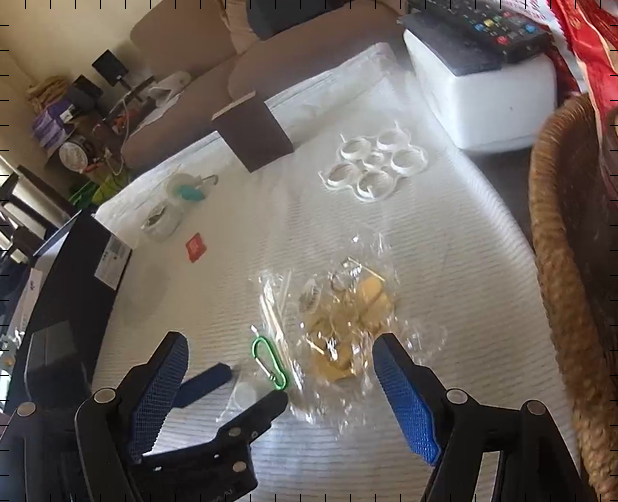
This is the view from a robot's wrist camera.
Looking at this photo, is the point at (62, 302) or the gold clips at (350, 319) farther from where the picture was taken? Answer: point at (62, 302)
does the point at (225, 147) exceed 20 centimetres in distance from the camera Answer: yes
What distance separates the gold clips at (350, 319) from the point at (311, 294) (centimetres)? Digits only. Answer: 4.4
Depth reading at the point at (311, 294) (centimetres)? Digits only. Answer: 25.1
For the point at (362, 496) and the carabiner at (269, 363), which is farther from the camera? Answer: carabiner at (269, 363)
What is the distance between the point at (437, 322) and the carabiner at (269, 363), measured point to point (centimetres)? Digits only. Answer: 13.4
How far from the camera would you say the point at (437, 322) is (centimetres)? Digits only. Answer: 19.3
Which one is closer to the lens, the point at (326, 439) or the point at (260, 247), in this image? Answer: point at (326, 439)
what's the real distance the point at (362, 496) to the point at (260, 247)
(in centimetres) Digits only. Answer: 25.2
